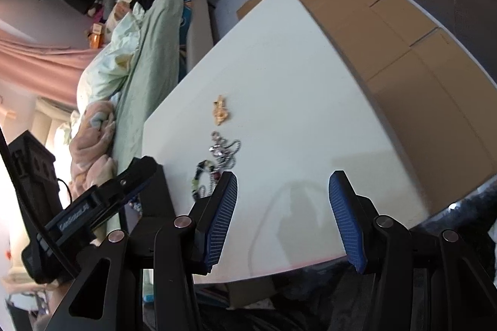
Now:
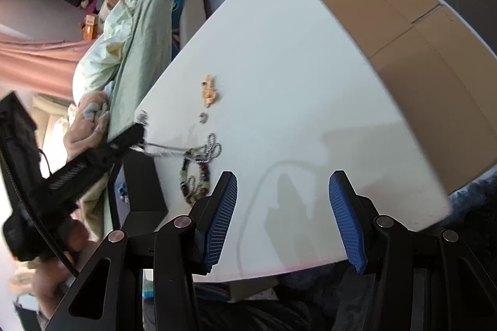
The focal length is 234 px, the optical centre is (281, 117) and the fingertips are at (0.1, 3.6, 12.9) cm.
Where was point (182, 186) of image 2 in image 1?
[194, 194]
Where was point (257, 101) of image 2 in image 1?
[267, 122]
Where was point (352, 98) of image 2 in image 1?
[350, 120]
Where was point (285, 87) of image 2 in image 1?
[292, 110]
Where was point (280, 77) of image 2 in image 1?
[288, 101]
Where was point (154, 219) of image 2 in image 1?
[158, 222]
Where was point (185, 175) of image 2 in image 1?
[196, 184]
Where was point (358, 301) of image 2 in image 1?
[350, 305]
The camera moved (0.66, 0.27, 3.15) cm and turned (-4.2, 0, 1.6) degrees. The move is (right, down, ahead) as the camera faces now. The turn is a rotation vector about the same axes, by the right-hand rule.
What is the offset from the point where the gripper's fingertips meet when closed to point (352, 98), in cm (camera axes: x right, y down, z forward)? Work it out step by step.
Match in image 1: (350, 120)
Lens distortion: small
Without the rotation = (350, 120) rotated by (4.2, 0, -1.6) degrees = (350, 101)
Disparity in y = 101 - 98 = 3 px, too small to triangulate
Depth by eye ≈ 16.2 cm
Right of the camera ≈ 5.1 cm
Down from the camera ≈ -1.4 cm
Offset = (right, down, depth) - fingertips = (5.1, -1.4, 16.2) - (0.1, 3.6, 12.9) = (5.0, -5.0, 3.3) cm
Would the fingertips close on that exact spot? no
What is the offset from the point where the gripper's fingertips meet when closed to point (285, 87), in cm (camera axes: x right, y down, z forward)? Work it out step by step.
Match in image 1: (292, 110)
Lens distortion: small
Without the rotation = (292, 110) rotated by (4.2, 0, -1.6) degrees = (292, 92)
Disparity in x = 292 - 285 = 7 px, too small to triangulate
Depth by eye ≈ 20.7 cm
Right of the camera = (x - centre x) × depth / focal length = (285 - 281) × 20.7 / 234 = 0.4 cm
Down from the camera = (y - centre y) × depth / focal length = (87 - 117) × 20.7 / 234 = -2.7 cm
Offset = (right, down, depth) - fingertips = (0.4, -2.7, 20.7) - (0.1, 3.6, 12.9) = (0.3, -6.3, 7.8) cm
Would the fingertips close on that exact spot? no
